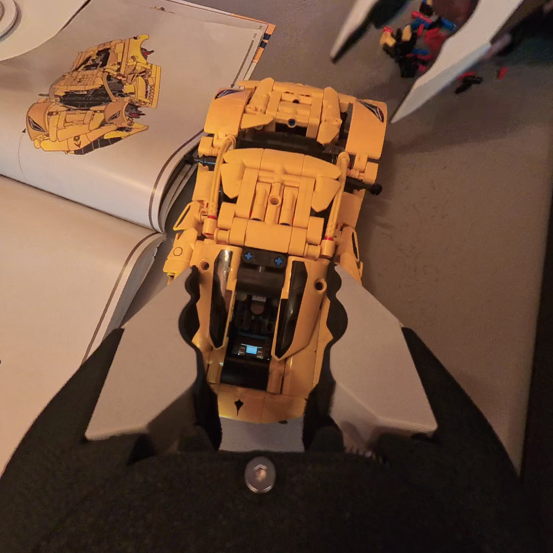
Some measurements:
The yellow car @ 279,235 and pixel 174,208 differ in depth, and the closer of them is the yellow car @ 279,235.
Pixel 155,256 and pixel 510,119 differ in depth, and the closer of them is pixel 155,256.
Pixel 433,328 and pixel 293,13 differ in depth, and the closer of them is pixel 433,328.
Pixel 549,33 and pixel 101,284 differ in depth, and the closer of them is pixel 101,284.
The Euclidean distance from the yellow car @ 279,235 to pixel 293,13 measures 30.5 cm.
